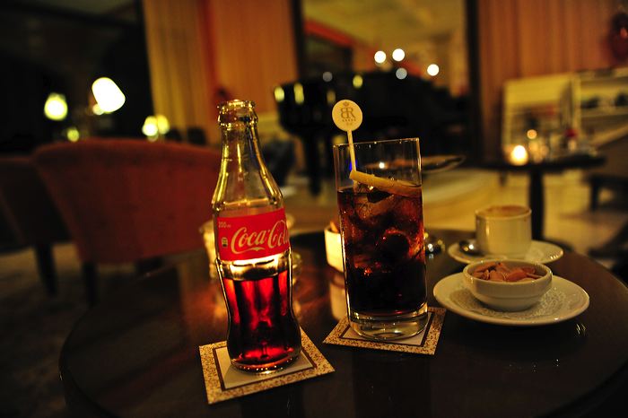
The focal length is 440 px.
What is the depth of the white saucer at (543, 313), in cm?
60.1
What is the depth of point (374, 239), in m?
0.584
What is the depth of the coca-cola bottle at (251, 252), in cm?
56.6
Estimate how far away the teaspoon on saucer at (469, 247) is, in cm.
94.4
